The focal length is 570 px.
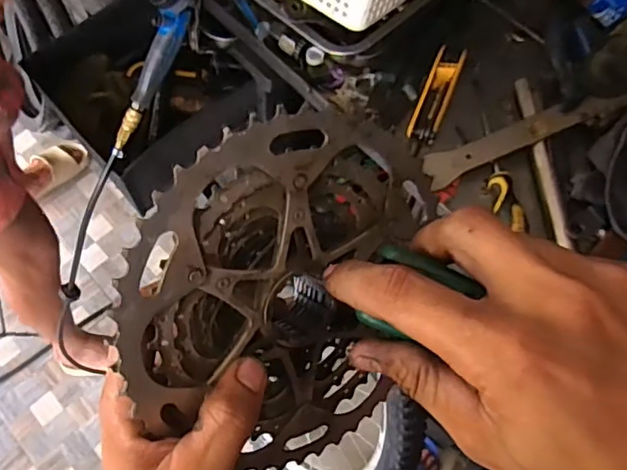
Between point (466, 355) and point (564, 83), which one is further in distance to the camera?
point (564, 83)

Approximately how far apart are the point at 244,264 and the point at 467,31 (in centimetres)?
63.8

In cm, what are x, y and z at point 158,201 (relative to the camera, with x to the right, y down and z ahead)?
(-6.0, -1.2, 22.0)

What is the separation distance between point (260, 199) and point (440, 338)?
0.325 ft

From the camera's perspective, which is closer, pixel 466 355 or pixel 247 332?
pixel 466 355

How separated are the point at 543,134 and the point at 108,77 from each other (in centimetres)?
69.6

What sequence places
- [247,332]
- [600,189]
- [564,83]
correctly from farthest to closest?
[564,83], [600,189], [247,332]

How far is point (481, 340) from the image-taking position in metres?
0.19

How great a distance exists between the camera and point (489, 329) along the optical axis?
192 mm

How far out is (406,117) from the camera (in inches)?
28.66

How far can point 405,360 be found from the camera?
0.773ft

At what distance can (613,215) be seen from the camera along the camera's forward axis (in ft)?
2.12

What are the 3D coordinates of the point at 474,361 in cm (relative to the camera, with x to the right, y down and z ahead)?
(5.4, 4.3, 19.5)

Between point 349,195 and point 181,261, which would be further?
point 349,195

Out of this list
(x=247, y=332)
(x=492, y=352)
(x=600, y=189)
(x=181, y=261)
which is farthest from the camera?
(x=600, y=189)

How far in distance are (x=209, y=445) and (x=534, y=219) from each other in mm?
574

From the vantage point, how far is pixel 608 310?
195 mm

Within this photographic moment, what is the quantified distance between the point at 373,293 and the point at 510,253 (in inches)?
1.98

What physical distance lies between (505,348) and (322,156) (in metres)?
0.11

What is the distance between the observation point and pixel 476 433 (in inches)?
8.55

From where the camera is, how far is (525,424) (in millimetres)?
190

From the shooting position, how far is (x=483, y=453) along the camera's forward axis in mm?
215

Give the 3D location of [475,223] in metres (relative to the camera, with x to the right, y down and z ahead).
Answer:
(0.060, -0.003, 0.222)
